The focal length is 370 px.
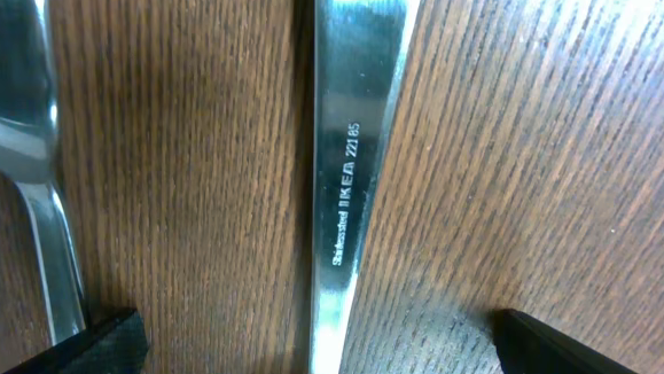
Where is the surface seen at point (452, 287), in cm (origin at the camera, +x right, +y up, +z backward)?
(3.0, -2.5, -9.3)

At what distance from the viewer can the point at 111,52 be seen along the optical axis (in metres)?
0.07

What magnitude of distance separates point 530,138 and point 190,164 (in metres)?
0.07

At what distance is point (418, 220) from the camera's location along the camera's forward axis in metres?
0.09

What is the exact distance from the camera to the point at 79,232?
8.3 centimetres

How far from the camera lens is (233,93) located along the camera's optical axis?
73 millimetres

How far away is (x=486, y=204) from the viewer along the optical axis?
0.08 meters

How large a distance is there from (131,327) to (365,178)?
66 millimetres

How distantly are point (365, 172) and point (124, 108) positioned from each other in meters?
0.05

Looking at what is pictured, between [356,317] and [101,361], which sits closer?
[101,361]

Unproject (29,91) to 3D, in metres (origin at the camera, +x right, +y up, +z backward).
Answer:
(-0.059, 0.019, -0.070)

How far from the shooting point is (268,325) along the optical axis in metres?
0.10

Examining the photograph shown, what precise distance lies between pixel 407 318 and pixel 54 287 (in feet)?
0.29

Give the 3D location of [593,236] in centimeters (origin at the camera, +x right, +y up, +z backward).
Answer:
(6.1, -1.2, -8.8)

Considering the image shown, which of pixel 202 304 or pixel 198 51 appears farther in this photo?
pixel 202 304

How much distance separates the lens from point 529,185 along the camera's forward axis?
0.271ft

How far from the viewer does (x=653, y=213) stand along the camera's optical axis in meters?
0.09

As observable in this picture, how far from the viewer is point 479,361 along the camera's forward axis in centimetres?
10.3

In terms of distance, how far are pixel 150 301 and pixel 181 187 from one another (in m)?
0.03

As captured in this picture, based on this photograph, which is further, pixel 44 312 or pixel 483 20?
pixel 44 312

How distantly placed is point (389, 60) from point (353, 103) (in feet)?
0.03
